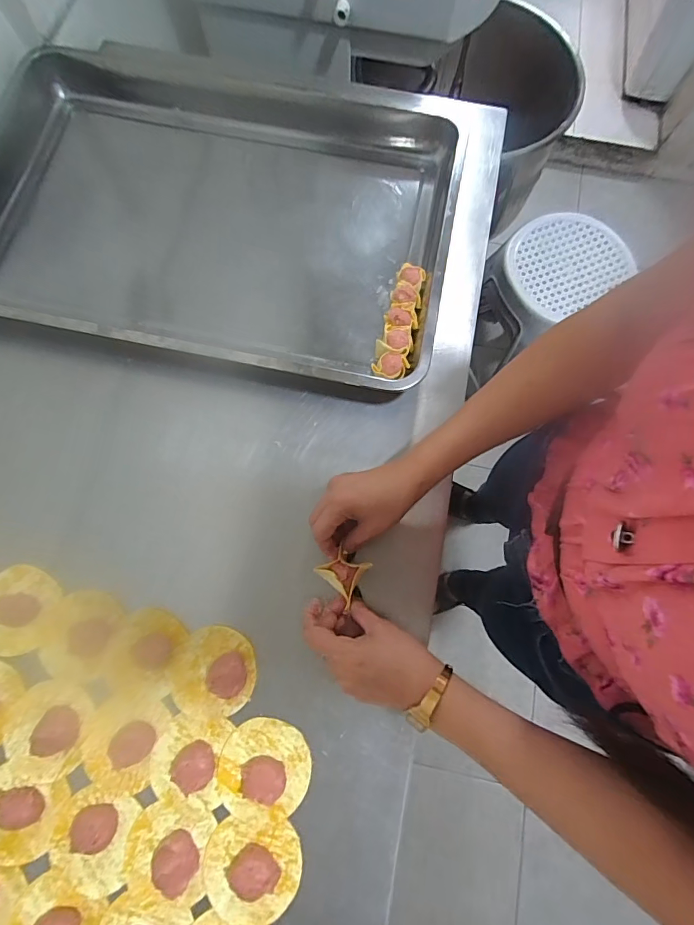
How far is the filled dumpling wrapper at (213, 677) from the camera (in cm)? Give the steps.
Edge pixels: (213, 625), (213, 718)
Real span ≈ 8.9 cm
Span in pixels = 718 - 625 = 93 px
Focal length ≈ 440 px
Depth = focal length * real span / span in pixels = 440 * 8.9 / 93 = 42.1 cm
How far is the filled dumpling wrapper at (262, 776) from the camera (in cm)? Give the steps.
Edge pixels: (263, 717), (264, 807)
Real span ≈ 8.2 cm
Span in pixels = sqrt((264 - 263)^2 + (807 - 717)^2) = 90 px
Depth = focal length * real span / span in pixels = 440 * 8.2 / 90 = 40.1 cm
